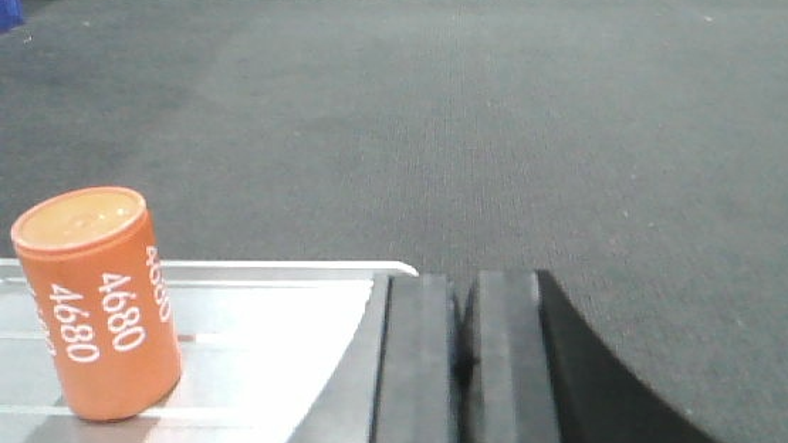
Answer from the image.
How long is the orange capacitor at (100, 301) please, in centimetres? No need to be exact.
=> 9 cm
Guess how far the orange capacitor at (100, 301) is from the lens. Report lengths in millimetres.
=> 259 mm
